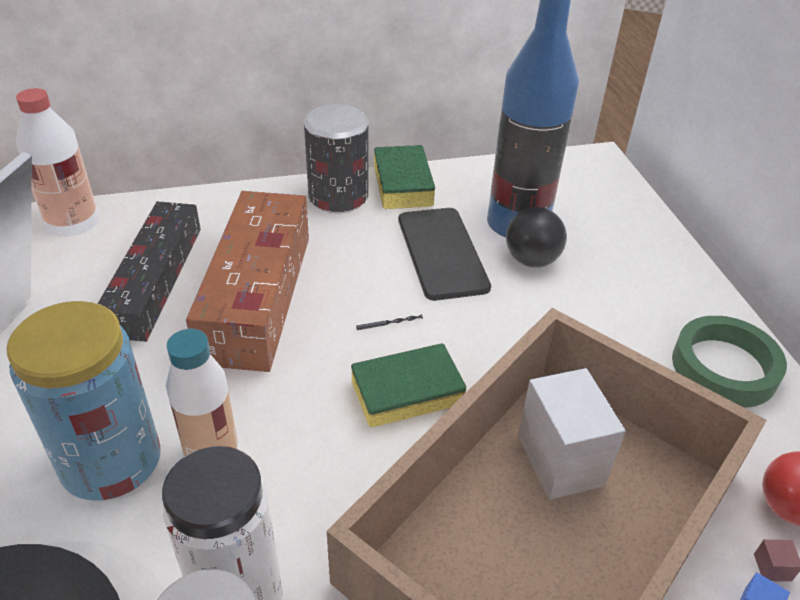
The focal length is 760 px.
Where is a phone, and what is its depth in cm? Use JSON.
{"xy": [443, 254], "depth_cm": 85.9}
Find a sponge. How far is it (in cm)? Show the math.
Pixel: (407, 384)
Edge pixels: (357, 396), (458, 371)
Size in pixels = sqrt((458 - 357)^2 + (396 - 371)^2) = 104 px
True size: about 9.7 cm
Distance = focal length * true size / size in pixels = 760 * 9.7 / 104 = 70.9 cm
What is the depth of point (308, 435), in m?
0.680
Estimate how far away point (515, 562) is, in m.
0.593
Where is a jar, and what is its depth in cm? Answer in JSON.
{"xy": [85, 398], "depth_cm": 54.0}
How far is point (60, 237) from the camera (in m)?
0.874
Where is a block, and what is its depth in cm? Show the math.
Pixel: (569, 433)
Edge pixels: (544, 377), (597, 487)
Size in pixels = sqrt((597 - 544)^2 + (487 - 377)^2) = 122 px
True size: about 10.4 cm
Distance = focal length * true size / size in pixels = 760 * 10.4 / 122 = 64.8 cm
